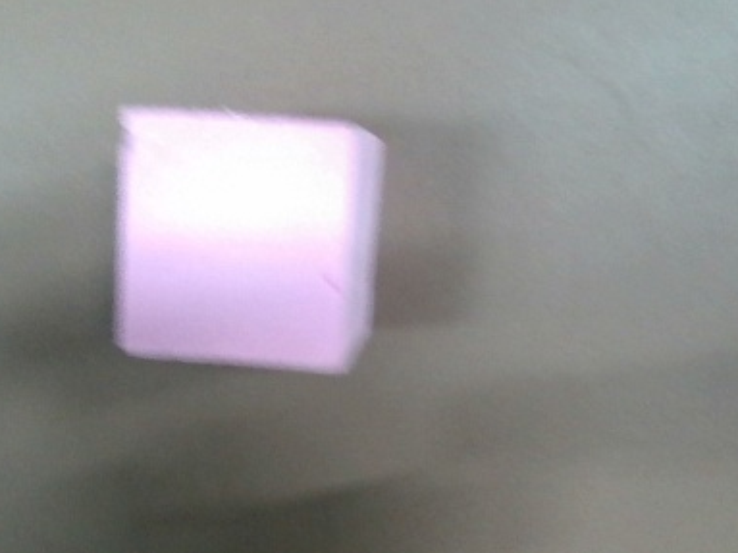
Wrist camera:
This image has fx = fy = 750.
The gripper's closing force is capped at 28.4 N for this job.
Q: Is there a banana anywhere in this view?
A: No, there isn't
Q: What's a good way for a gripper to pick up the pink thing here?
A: Grip it gently by two opposite sides
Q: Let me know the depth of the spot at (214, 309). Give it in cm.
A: 19.6 cm
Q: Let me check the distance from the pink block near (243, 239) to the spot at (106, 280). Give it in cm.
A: 8.7 cm
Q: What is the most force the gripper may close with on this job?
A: The gripper may close with at most 28.4 N of force.
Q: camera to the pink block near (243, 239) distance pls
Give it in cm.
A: 19.2 cm
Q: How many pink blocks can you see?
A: One
